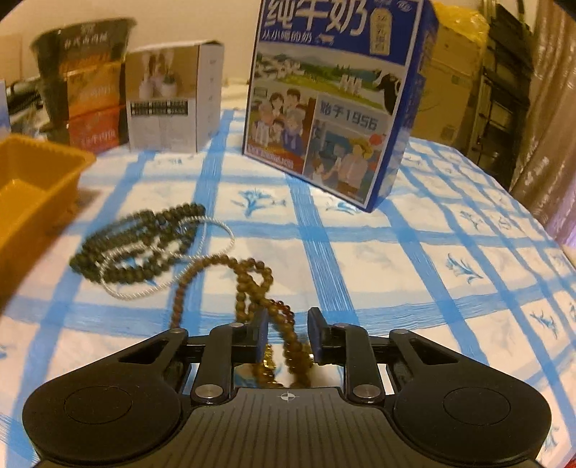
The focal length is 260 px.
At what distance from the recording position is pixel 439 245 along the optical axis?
0.296 metres

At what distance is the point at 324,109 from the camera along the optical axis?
0.971 ft

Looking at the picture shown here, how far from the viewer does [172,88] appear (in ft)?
1.069

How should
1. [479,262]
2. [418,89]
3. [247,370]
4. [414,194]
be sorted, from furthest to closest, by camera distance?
[414,194] → [479,262] → [418,89] → [247,370]

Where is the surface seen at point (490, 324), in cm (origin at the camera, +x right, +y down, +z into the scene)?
(20.5, 7.7, 20.6)

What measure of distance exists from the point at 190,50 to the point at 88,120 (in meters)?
0.216

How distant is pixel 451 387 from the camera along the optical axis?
51mm

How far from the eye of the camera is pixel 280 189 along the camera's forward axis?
1.110 feet

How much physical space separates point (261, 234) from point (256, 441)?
0.228m

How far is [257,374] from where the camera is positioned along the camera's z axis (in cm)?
15.3

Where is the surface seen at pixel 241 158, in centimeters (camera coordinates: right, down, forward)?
(-7.2, -13.8, 39.6)

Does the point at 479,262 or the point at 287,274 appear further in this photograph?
the point at 479,262

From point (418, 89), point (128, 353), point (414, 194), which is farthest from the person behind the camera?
point (414, 194)

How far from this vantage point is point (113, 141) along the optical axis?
40.2cm

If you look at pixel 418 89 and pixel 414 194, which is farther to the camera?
pixel 414 194

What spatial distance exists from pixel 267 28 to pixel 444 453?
417 millimetres

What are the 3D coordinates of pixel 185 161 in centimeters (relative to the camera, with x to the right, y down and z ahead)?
(-15.2, -13.0, 36.9)

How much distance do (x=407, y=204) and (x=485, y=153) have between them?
1.283 metres

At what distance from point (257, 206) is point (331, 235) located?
88 millimetres

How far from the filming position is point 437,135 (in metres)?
0.727

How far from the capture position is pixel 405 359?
0.069 m

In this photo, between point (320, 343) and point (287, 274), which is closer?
point (320, 343)

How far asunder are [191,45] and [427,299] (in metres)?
0.435
